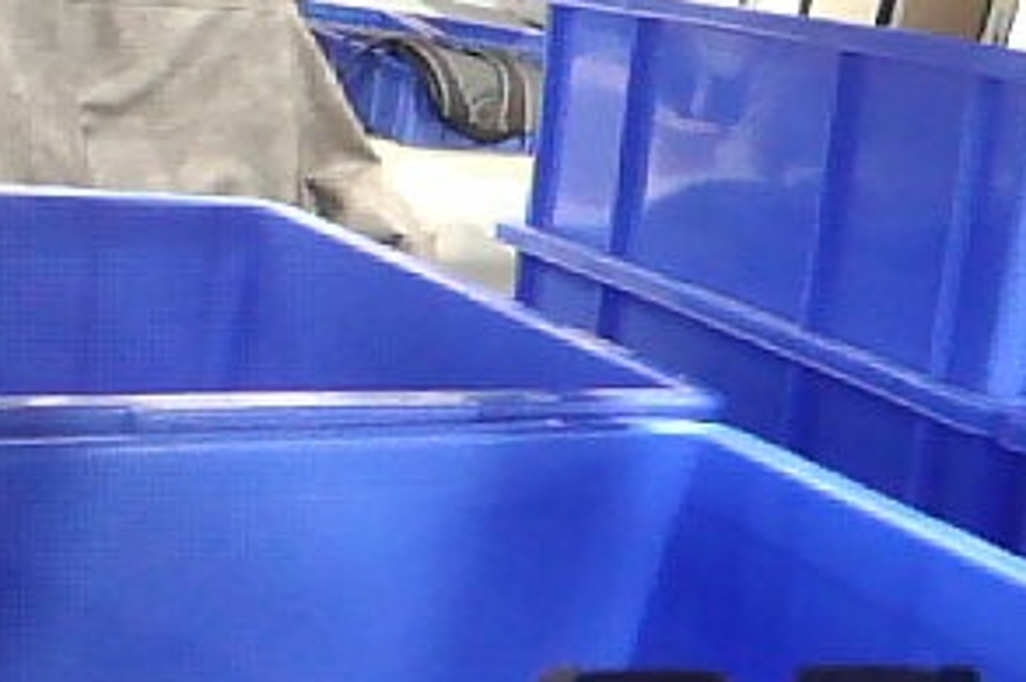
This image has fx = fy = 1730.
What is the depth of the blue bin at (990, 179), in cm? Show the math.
True size ≈ 15.1 cm
Opposite edges: (960, 385), (1009, 53)
Size in pixels = sqrt((1009 - 960)^2 + (385 - 53)^2) = 336 px
Depth = focal length * true size / size in pixels = 1730 * 15.1 / 336 = 77.7 cm
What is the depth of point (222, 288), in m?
0.956
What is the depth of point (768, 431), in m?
0.876
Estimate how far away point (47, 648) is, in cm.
49.2
